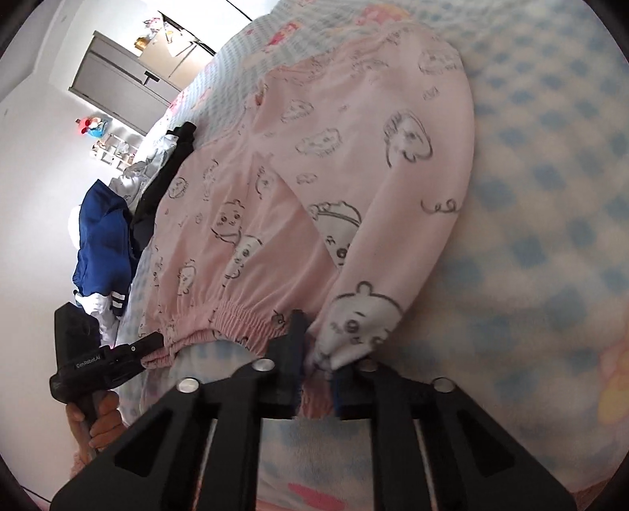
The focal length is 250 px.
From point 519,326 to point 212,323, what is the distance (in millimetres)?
180

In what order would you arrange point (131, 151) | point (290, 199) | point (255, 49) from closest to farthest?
1. point (290, 199)
2. point (255, 49)
3. point (131, 151)

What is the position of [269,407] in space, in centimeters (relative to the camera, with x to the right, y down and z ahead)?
(-1.4, 4.7, 6.6)

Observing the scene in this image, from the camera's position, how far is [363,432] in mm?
92

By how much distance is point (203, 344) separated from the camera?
0.18 meters

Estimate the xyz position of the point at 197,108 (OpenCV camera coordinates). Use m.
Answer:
(-0.389, -0.491, 0.654)

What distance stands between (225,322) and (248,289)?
28 mm

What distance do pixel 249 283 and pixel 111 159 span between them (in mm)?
3050

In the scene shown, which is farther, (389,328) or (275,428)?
(275,428)

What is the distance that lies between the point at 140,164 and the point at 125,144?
95.94 inches

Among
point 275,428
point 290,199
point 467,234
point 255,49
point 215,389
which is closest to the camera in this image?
point 215,389

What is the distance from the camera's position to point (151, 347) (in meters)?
0.20

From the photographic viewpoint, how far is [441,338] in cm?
8.6

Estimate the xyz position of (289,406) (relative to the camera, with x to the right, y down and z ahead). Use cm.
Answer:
(-0.7, 4.6, 6.5)

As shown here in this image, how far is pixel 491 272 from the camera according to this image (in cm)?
8.0

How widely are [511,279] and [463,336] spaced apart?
0.03m

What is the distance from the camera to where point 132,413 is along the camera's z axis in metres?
0.24

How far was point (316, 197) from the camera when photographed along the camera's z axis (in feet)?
0.49

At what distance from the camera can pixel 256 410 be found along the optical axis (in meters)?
0.06

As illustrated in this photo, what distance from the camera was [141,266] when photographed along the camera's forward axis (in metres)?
0.39

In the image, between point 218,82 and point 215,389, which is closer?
point 215,389

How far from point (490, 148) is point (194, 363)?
256mm
